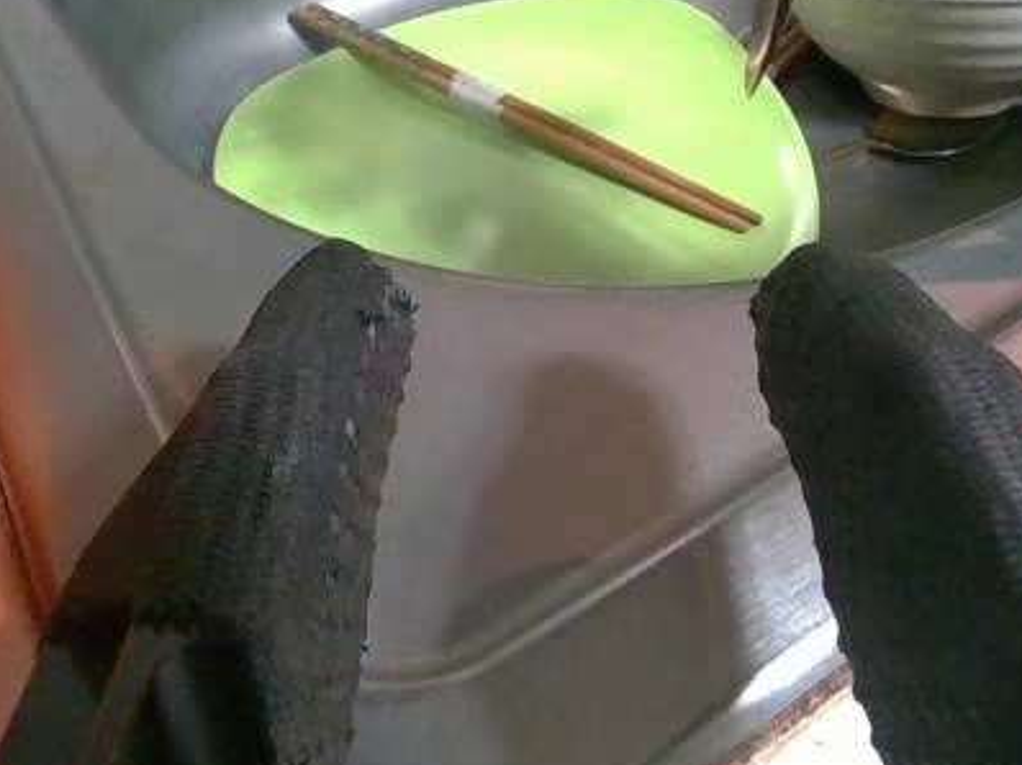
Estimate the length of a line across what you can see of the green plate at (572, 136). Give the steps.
True span ≈ 22.4 cm
Edges: (222, 136), (802, 136)
Span in pixels = 802 - 222 = 580 px
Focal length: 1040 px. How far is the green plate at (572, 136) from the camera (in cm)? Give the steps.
Distance from the camera = focal length · true span / span in pixels = 1040 · 22.4 / 580 = 40.2 cm
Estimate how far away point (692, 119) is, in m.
0.411
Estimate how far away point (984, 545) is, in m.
0.064
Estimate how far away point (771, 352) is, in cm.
10.4
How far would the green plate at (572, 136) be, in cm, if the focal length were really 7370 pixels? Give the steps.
Distance from the camera = focal length · true span / span in pixels = 7370 · 22.4 / 580 = 284.6 cm
